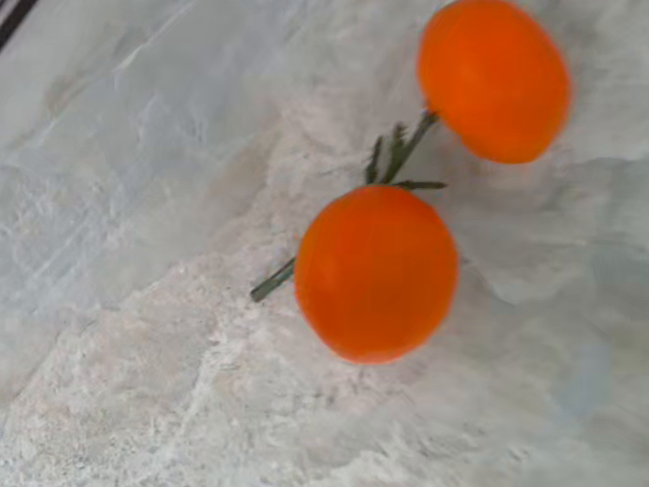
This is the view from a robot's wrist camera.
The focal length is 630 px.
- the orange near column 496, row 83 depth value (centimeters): 16.6
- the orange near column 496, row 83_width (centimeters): 4.5
